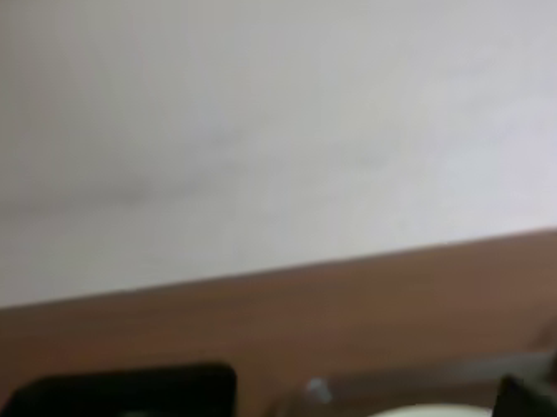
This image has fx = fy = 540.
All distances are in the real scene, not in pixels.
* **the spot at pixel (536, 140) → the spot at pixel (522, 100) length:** 5cm
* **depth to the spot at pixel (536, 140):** 62cm
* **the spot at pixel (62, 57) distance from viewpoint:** 57cm
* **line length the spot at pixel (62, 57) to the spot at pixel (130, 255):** 24cm
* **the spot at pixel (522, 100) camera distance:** 60cm
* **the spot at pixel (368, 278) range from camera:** 60cm
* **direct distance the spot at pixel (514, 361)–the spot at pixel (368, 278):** 20cm
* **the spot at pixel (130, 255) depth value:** 64cm
